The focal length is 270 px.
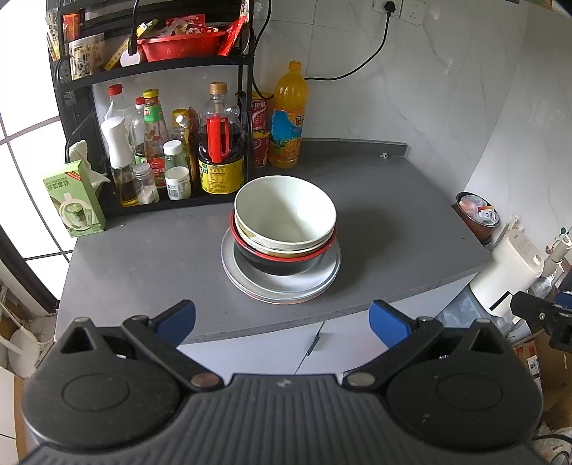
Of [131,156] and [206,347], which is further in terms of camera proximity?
[131,156]

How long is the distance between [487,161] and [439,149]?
367 mm

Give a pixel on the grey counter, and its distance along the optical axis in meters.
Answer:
(150, 250), 0.483 meters

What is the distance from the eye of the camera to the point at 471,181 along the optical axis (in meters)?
1.126

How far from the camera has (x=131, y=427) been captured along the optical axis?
38 millimetres

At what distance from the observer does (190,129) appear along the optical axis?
0.517 meters

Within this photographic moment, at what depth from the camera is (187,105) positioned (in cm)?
59.4

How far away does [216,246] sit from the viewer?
511mm

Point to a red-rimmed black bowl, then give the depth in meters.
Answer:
(282, 263), 0.377 meters

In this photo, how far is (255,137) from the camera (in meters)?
0.651

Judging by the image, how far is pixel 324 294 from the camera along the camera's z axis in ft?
1.506

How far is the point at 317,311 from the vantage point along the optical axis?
43.5 cm

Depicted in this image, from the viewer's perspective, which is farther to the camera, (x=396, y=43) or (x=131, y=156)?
(x=396, y=43)

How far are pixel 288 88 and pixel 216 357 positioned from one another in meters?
0.617

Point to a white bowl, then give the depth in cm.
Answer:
[286,211], 47.3 cm

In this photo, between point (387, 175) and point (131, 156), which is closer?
point (131, 156)

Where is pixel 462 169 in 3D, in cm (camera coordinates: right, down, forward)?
(87.6, -33.5, 106.5)

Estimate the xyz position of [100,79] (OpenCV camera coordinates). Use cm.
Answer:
(-34.1, -29.5, 33.9)

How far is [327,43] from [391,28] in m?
0.215

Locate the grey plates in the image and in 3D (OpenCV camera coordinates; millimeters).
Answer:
[279,286], at (-8, 76, 409)

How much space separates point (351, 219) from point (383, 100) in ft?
1.457
